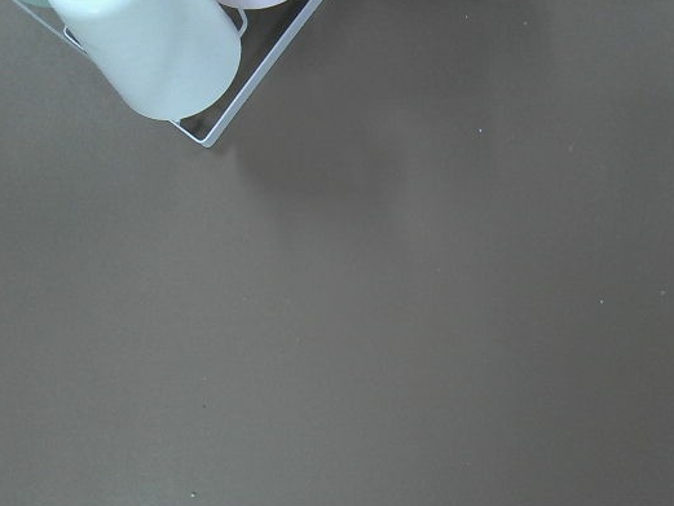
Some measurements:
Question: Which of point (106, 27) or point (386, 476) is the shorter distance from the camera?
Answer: point (106, 27)

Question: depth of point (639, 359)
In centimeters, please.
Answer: about 38.8 centimetres

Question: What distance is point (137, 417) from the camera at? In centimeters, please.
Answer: about 42.2 centimetres

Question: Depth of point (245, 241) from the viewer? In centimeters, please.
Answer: about 42.1 centimetres

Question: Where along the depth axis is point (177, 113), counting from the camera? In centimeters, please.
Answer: about 33.3 centimetres

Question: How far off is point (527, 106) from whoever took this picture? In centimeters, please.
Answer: about 40.6 centimetres

